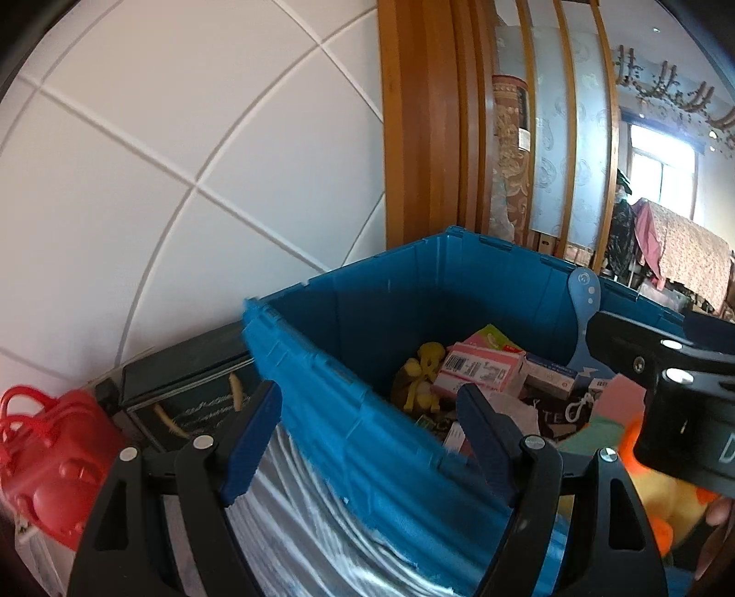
Where in the image do you see a dark box, and how far from the camera (in centimeters)?
(x=193, y=381), 35 centimeters

need distance the surface at (x=134, y=365) to the surface at (x=141, y=212)
Use centimeters. Roughly is fine. Number only.
26

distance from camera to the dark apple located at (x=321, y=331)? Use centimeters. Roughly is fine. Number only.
Not in frame

How far away from the viewer does the surface at (x=215, y=470) sit? Use centimeters. Roughly is fine. Number only.
6

